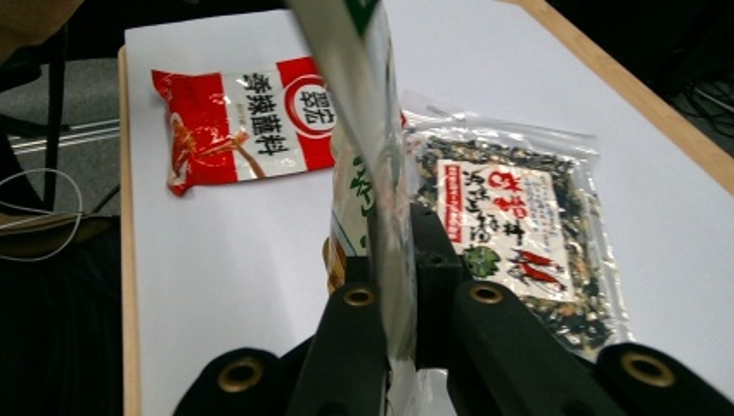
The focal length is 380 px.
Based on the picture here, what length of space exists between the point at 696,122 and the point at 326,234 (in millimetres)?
1752

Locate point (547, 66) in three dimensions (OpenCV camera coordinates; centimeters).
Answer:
(21.4, -16.7, 44.2)

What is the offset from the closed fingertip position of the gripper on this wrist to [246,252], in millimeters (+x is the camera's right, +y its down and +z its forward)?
(-100, 27, 173)

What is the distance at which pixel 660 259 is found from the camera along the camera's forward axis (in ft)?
0.987

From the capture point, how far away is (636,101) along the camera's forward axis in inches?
16.67

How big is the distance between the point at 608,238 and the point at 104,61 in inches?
68.49

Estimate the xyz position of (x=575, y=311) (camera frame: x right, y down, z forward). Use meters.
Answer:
(0.144, 0.071, 0.258)

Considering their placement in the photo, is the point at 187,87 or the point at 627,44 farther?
the point at 627,44

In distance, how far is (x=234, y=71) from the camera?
15.82 inches

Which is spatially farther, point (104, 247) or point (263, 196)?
point (104, 247)

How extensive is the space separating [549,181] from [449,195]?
9.4cm

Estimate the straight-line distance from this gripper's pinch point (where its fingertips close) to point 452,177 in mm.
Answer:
215

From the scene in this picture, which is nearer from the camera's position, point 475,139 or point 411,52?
point 475,139

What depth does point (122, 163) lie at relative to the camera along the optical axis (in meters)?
0.333

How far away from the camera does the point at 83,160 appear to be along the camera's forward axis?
113.9 cm

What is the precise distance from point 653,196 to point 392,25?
1.128 feet

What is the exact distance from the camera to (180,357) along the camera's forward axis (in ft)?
0.789

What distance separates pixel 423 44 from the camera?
1.485 ft

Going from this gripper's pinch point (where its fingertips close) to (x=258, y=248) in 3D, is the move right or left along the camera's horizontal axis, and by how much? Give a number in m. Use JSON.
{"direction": "left", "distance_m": 0.091}

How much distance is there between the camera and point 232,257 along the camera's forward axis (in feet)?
0.925

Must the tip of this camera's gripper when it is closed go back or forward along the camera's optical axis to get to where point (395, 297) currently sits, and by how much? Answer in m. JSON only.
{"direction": "back", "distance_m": 0.035}

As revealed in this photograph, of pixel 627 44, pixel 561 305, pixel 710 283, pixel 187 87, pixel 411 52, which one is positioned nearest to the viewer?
pixel 561 305

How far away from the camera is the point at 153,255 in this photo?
0.919 ft

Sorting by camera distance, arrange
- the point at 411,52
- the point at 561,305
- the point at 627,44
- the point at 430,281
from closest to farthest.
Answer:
the point at 430,281 < the point at 561,305 < the point at 411,52 < the point at 627,44

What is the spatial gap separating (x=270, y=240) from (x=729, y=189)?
0.424 m

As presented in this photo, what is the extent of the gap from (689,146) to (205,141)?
482 mm

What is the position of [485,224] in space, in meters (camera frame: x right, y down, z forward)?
(0.092, 0.013, 0.290)
